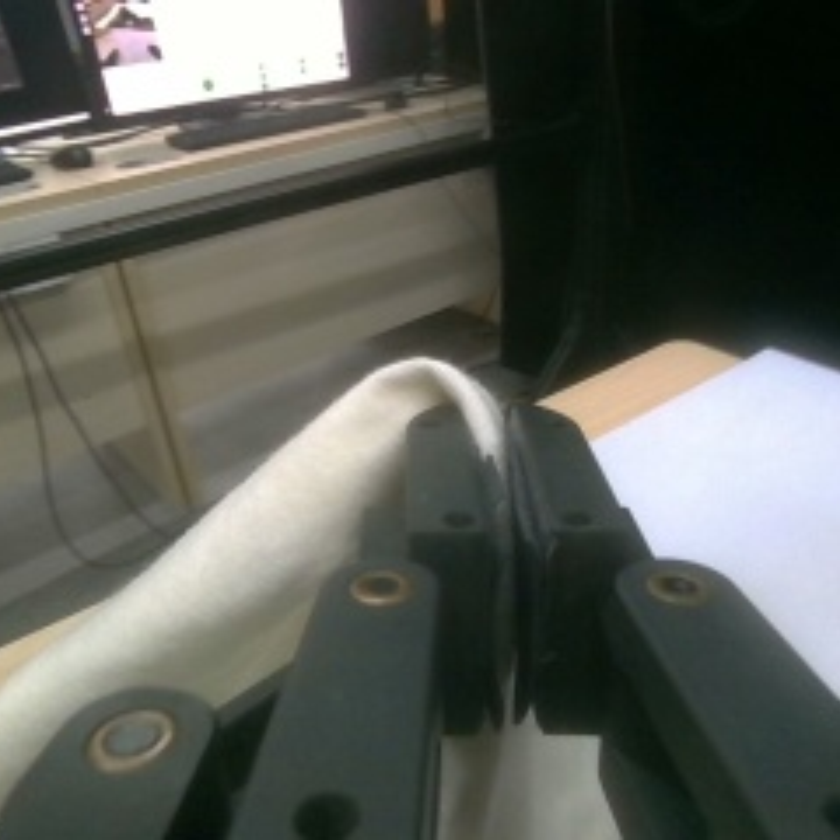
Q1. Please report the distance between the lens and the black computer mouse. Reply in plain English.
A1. Looks like 144.2 cm.

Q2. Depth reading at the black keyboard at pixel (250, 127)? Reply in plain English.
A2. Estimated at 158.7 cm.

